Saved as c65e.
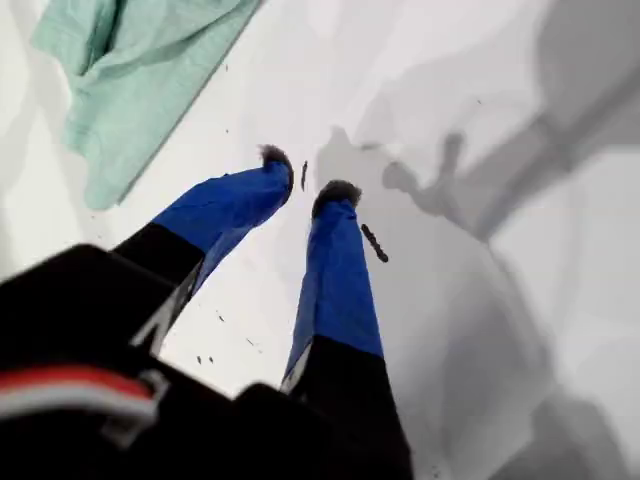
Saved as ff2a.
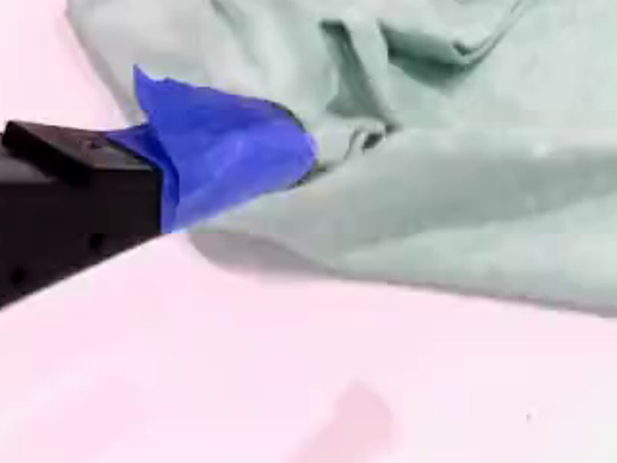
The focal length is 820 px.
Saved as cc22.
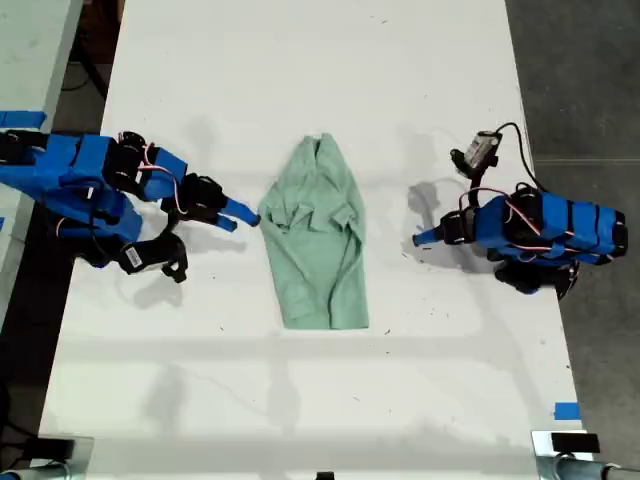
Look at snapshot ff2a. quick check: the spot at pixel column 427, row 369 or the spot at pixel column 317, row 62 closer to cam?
spot at pixel column 427, row 369

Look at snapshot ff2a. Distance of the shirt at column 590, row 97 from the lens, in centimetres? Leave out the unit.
20.3

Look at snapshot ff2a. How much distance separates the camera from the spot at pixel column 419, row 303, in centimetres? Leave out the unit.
19.4

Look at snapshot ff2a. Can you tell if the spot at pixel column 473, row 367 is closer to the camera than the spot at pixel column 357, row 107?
yes

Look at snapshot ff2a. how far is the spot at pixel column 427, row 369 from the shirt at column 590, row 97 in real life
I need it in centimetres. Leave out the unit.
8.6

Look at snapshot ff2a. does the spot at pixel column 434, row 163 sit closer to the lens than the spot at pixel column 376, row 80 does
yes

